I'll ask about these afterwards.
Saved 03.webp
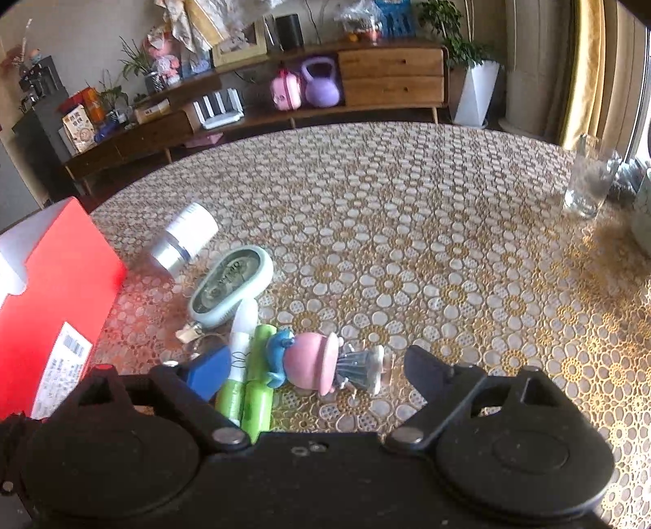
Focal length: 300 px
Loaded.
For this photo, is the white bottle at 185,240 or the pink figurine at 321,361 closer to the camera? the pink figurine
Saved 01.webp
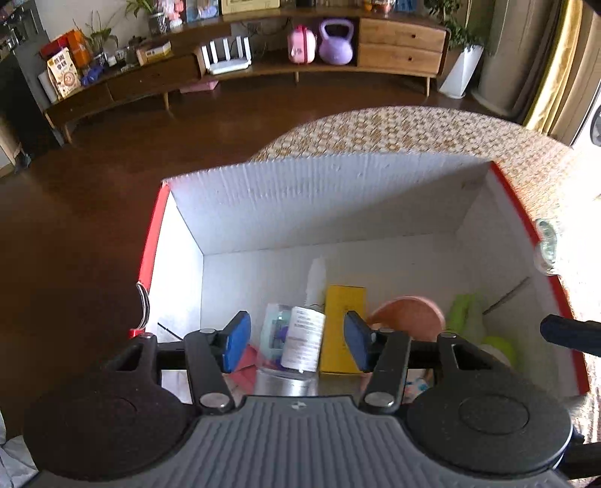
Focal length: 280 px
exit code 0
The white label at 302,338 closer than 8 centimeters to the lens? no
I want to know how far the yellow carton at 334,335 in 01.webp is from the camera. about 20.0 centimeters
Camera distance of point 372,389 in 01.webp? about 6.5 centimeters
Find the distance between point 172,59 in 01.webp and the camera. about 111.2 centimeters
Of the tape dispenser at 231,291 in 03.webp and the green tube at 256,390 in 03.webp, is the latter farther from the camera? no
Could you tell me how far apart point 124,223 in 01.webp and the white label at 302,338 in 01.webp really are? about 111.0 centimeters
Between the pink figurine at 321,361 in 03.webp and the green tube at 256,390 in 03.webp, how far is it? about 4.3 centimeters
